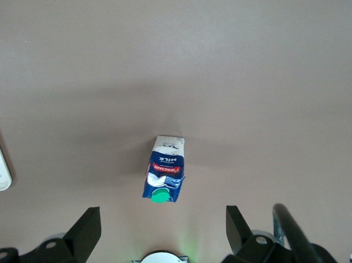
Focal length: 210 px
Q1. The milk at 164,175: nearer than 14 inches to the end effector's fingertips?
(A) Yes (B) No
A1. A

